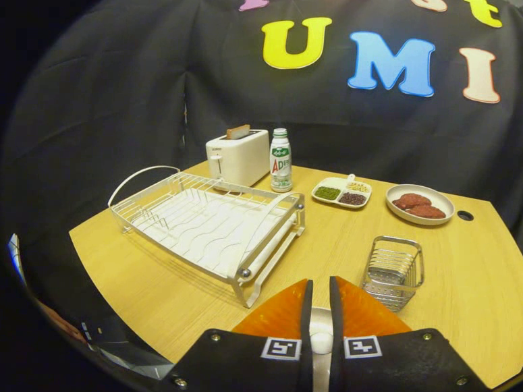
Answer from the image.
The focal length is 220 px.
For this image, determine the depth of the light wooden table located at x=480, y=293. (in cm)
Answer: Approximately 19.8 centimeters
Tell me the distance between the camera and the surface at x=295, y=130. (in cm)
Answer: Approximately 87.7 centimeters
How far is the surface at x=329, y=80 from where the picture was taken (cm)?
Answer: Approximately 72.7 centimeters
Assess if the surface at x=140, y=165 is at a larger distance from the camera than the surface at x=413, y=58.
Answer: Yep
Which object has the greater depth, the surface at x=238, y=67 or the surface at x=404, y=122?
Answer: The surface at x=238, y=67
please estimate depth for the surface at x=190, y=76
(in cm)
Answer: Approximately 94.7 centimeters
How much is the distance from the light wooden table located at x=480, y=293 to the surface at x=404, y=122 (cm)?
Answer: Approximately 73.0 centimeters
Distance of the surface at x=413, y=58 relative to the surface at x=190, y=76 (cm)?
Answer: Approximately 103.2 centimeters
